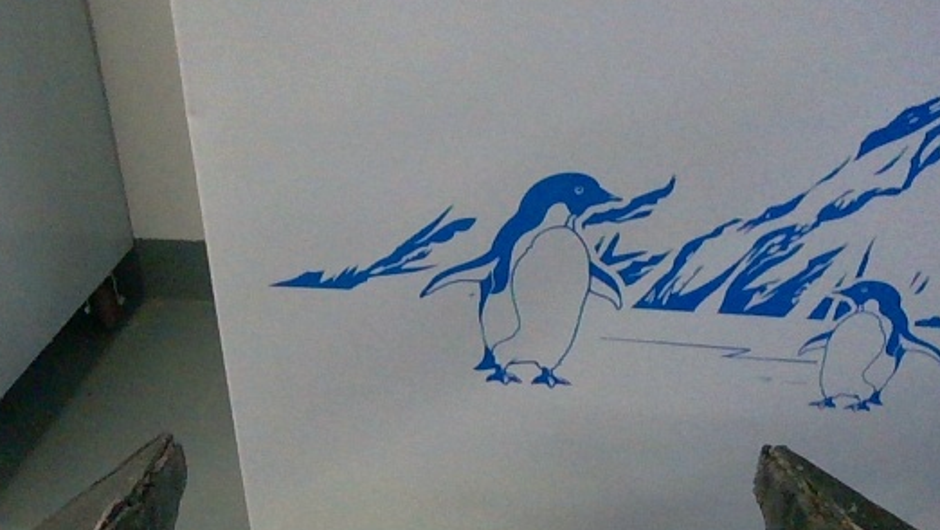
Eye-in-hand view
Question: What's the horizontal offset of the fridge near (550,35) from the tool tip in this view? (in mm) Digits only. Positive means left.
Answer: -55

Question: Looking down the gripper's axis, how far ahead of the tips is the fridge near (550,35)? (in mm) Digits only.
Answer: 256

